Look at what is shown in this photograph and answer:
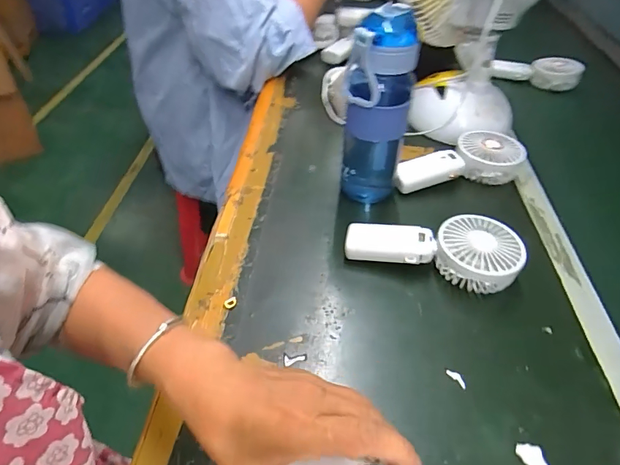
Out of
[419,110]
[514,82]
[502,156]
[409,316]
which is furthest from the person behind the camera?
[514,82]

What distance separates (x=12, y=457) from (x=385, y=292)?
1.097 feet

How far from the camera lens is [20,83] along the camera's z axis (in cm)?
164.8

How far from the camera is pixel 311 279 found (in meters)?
0.463

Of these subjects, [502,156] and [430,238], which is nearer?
[430,238]

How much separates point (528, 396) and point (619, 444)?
0.232 ft

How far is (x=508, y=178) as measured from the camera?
0.587m

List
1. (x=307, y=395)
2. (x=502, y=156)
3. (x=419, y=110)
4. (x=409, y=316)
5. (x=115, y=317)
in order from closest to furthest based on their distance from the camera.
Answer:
(x=307, y=395) → (x=115, y=317) → (x=409, y=316) → (x=502, y=156) → (x=419, y=110)

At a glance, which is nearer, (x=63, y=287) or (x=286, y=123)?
(x=63, y=287)

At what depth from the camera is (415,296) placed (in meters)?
0.443

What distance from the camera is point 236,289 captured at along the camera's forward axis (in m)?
0.445

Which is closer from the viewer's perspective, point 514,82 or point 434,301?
point 434,301

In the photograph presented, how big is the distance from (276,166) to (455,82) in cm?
31.2

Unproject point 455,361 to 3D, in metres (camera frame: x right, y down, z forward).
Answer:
(0.135, 0.120, 0.388)

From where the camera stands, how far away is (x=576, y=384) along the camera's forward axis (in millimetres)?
375

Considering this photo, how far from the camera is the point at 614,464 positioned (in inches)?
12.93

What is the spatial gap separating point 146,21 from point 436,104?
577 mm

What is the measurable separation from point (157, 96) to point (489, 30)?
66.7 centimetres

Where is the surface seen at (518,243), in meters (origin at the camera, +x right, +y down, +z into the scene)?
(0.221, 0.011, 0.444)

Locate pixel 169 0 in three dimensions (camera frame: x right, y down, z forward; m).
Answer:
(-0.244, -0.402, 0.723)

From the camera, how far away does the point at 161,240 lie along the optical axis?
1455mm

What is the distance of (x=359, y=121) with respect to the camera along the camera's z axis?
47.4 centimetres

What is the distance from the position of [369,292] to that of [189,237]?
1088 mm
